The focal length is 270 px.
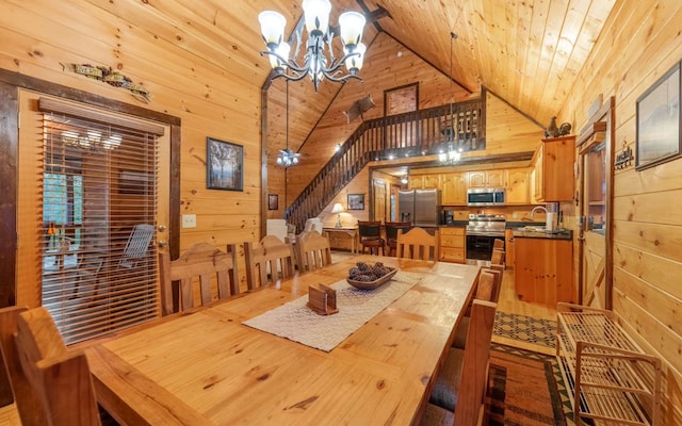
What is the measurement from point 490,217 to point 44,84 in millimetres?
6842

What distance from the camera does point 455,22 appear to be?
357cm

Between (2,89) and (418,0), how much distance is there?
4.38m

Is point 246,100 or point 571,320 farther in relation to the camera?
point 246,100

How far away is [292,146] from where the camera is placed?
8445mm

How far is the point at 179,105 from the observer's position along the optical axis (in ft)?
8.33

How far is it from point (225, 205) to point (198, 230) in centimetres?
39

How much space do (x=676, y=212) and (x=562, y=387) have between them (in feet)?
4.51

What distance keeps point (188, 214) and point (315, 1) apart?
6.86 feet

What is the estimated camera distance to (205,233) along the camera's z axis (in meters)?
2.74

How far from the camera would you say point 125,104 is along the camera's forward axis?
2.17 metres

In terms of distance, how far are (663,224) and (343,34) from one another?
232cm

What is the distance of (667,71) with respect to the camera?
135 centimetres

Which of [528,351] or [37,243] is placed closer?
[37,243]

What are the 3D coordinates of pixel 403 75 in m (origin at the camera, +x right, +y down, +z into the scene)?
(1.72, -3.81, 7.56)

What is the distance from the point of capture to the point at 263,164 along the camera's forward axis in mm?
3377

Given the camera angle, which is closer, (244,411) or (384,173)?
(244,411)

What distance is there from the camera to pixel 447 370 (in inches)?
50.7

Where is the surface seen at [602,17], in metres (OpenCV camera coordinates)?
(1.94, -1.45, 2.04)

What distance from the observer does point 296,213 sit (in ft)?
27.0

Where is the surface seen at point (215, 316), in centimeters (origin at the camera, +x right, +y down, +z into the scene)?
(-56, 46, 122)

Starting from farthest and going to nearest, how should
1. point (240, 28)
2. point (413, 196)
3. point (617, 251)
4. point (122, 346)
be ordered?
point (413, 196) > point (240, 28) > point (617, 251) > point (122, 346)

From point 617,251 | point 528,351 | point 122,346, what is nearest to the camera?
point 122,346
